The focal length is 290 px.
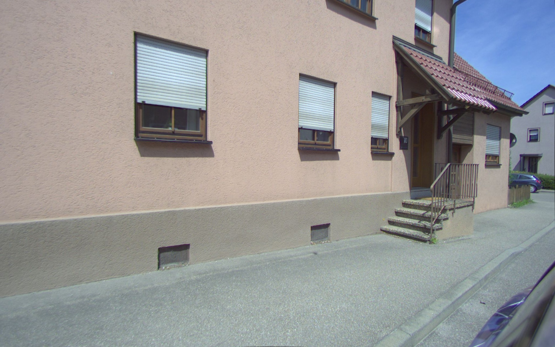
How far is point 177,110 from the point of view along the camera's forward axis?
12.1ft

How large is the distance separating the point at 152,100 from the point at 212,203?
1.50 metres

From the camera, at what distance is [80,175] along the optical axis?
3.13m

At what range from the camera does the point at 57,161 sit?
302cm

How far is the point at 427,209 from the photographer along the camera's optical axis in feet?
20.0

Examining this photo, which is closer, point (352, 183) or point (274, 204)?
point (274, 204)

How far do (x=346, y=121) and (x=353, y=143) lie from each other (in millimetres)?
443

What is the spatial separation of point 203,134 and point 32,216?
2.04m

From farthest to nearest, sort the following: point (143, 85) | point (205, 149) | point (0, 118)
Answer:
point (205, 149) → point (143, 85) → point (0, 118)

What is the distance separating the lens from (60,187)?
9.98ft

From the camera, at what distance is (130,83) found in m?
3.39

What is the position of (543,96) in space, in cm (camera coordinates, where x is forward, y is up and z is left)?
(2817, 695, -2643)

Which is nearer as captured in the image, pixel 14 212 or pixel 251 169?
pixel 14 212

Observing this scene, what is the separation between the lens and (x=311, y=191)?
16.5 ft

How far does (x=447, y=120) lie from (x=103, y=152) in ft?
26.3

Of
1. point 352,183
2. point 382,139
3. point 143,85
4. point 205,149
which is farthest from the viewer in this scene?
point 382,139

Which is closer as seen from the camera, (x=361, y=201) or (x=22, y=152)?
(x=22, y=152)

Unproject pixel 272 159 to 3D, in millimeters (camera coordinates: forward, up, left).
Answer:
(4553, 164, 27)

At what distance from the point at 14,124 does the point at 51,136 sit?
0.30 meters

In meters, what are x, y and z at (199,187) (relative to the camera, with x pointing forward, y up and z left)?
(3.92, -0.23, 1.01)

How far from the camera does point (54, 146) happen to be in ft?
9.91

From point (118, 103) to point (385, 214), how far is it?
17.7 ft

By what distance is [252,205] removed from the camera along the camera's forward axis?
4.31m
